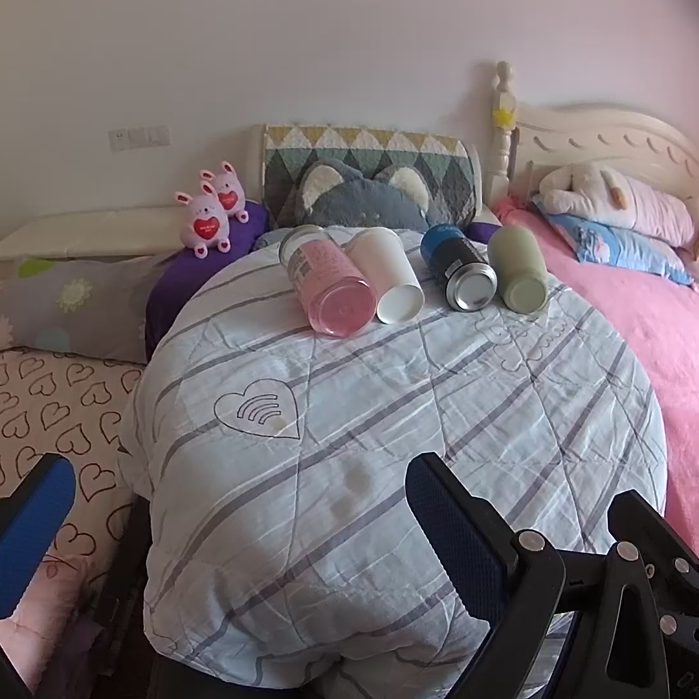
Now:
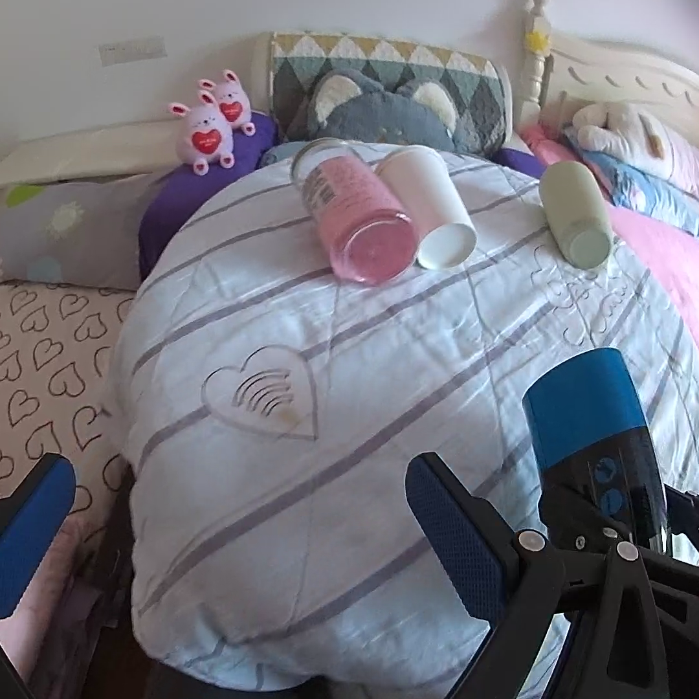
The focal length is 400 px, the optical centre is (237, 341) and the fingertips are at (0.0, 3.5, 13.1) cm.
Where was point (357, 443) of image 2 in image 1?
[330, 440]
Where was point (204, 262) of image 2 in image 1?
[211, 322]
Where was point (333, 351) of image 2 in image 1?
[311, 381]
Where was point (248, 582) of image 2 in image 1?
[251, 540]
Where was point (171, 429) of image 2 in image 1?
[190, 435]
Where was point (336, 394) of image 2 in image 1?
[314, 409]
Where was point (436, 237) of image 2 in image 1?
[391, 297]
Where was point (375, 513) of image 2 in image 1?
[348, 484]
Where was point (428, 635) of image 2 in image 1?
[395, 574]
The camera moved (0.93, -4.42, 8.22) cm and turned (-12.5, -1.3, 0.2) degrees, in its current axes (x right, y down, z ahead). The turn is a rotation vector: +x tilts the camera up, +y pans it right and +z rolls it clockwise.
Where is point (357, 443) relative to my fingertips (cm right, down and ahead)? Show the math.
In image 1: (330, 440)
Lens distortion: small
Corrected for the turn = (330, 440) rotated by (12.5, 1.3, -0.2) degrees = (337, 351)
Parallax in y = 351 - 443 = -92 px
Pixels from centre = 351 - 341 = 10 px
Depth = (focal length * move down - pixels from centre * move ahead) / parallax = (400 * (-4.42) - 10 * 8.22) / (-92) = (-1768 - 82.2) / (-92) = -1850.2 / (-92) = 20.1 cm
Right of the camera ~ 6.4 cm
Down from the camera ~ 5.4 cm
Offset = (right, down, depth) - fingertips = (6.4, 5.4, 20.1) - (0.0, 3.5, 13.1) = (6.4, 1.9, 7.0) cm
If I closed now, would that point be between the fingertips? no
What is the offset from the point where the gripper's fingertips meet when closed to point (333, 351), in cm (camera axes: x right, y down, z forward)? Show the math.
In image 1: (311, 381)
Lens distortion: small
Corrected for the turn = (311, 381) rotated by (12.5, 1.3, -0.2) degrees = (321, 293)
Parallax in y = 293 - 351 = -58 px
Pixels from centre = 293 - 341 = -48 px
Depth = (focal length * move down - pixels from centre * move ahead) / parallax = (400 * (-4.42) - (-48) * 8.22) / (-58) = (-1768 - (-394.56)) / (-58) = -1373.44 / (-58) = 23.7 cm
Right of the camera = (x - centre x) * depth / focal length = (333 - 237) * 23.7 / 400 = 5.7 cm
Down from the camera = (y - centre y) * depth / focal length = (351 - 341) * 23.7 / 400 = 0.6 cm
Offset = (right, down, depth) - fingertips = (5.7, 0.6, 23.7) - (0.0, 3.5, 13.1) = (5.7, -2.9, 10.6) cm
If I closed now, would that point be between the fingertips? no
